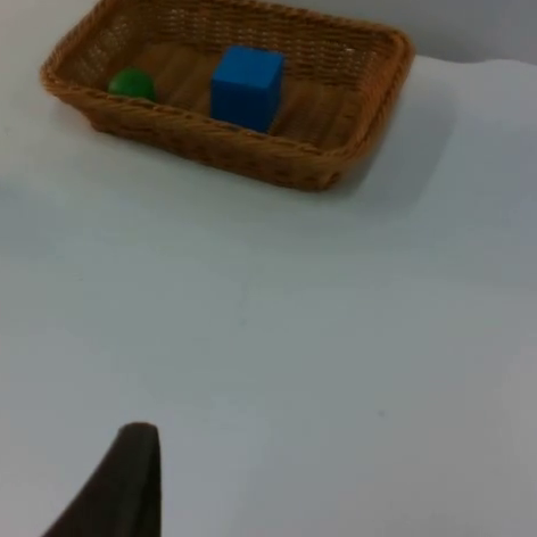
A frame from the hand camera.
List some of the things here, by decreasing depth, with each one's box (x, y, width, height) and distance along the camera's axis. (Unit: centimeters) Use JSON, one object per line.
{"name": "green ball", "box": [108, 67, 48, 34], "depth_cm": 59.8}
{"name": "blue cube", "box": [210, 46, 74, 87], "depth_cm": 56.7}

